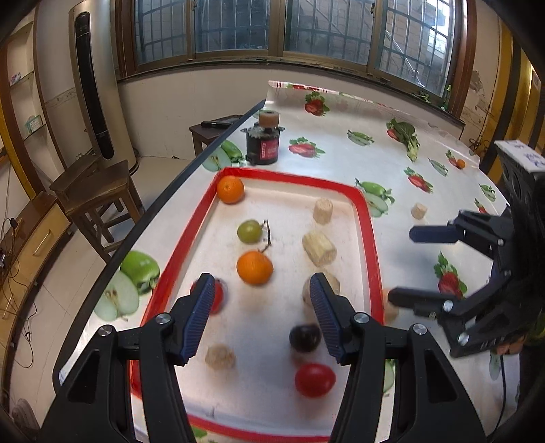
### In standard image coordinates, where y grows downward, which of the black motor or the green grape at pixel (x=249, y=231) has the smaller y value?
The black motor

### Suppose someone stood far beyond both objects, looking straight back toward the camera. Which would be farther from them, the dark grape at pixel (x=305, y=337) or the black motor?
The dark grape

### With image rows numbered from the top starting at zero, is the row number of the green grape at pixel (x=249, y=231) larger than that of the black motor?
Yes

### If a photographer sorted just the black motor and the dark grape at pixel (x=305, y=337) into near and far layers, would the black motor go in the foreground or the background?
The background

